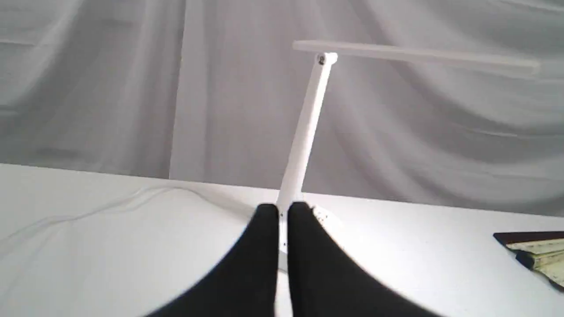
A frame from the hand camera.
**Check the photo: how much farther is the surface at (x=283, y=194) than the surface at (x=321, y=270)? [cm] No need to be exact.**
About 55 cm

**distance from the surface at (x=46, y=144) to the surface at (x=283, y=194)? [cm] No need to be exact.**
About 124 cm

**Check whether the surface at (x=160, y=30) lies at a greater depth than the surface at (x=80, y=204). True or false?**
True

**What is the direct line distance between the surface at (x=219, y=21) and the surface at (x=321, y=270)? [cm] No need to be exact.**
About 134 cm

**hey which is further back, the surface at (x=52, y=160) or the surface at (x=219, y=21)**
The surface at (x=52, y=160)

